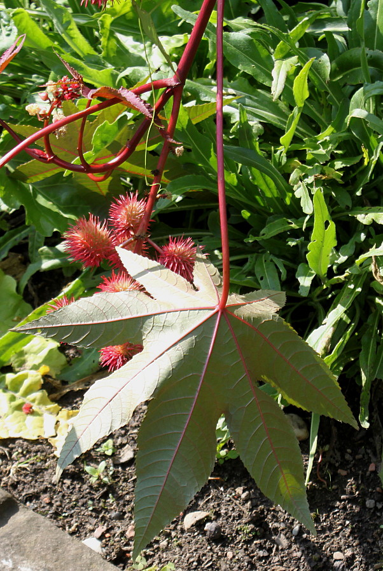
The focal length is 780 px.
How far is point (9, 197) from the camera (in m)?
0.669
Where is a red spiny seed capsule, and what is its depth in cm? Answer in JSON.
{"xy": [89, 241], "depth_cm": 48.1}
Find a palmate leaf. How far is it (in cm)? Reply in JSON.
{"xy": [195, 385], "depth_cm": 42.3}
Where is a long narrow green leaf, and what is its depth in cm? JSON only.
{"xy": [321, 237], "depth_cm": 53.7}
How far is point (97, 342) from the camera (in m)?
0.426
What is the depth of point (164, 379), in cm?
41.7
